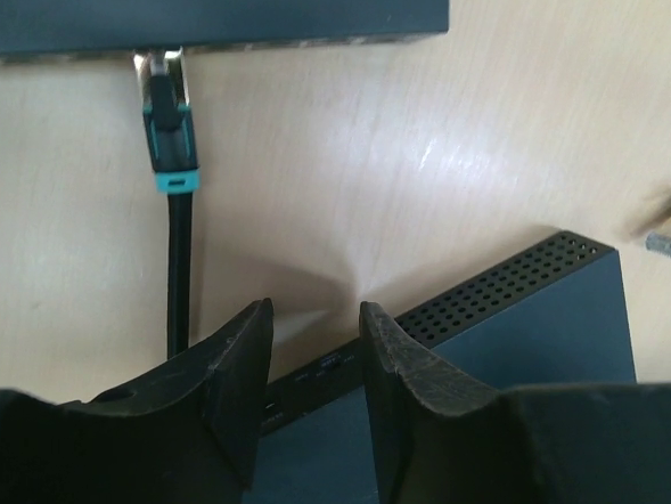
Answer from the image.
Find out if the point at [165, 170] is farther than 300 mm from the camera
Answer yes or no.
no
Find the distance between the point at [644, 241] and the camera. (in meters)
About 0.183 m.
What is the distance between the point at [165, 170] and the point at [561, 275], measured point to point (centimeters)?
Somewhere around 13.0 cm.
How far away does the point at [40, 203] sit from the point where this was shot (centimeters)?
Looks like 12.3 cm.
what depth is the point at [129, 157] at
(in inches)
I'd estimate 4.9 in.
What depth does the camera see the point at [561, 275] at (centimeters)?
15.3 cm or so.
